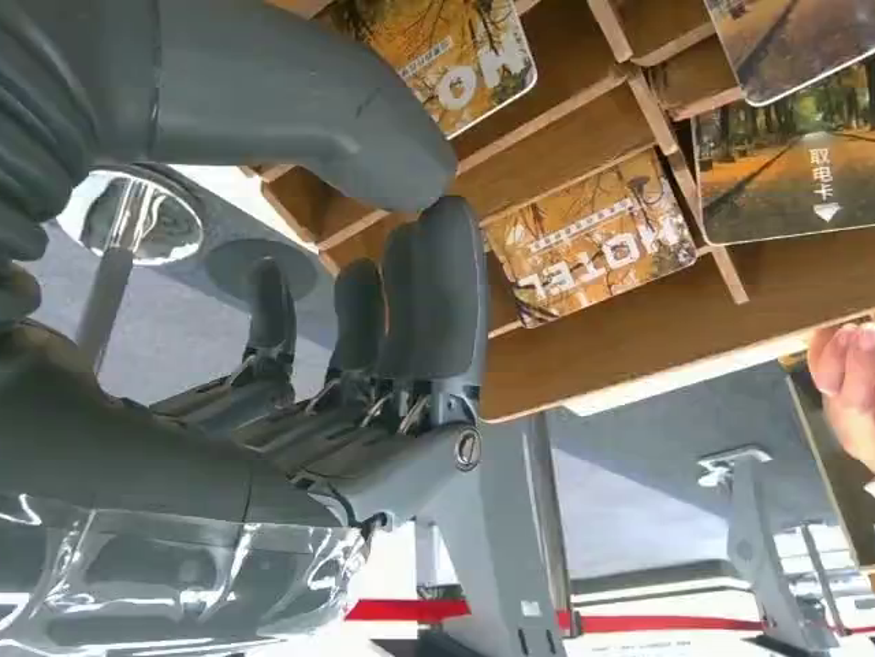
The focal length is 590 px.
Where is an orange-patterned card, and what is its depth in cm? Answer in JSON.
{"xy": [594, 240], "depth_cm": 17.7}
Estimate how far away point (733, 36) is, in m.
0.128
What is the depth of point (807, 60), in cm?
12.0
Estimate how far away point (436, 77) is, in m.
0.146
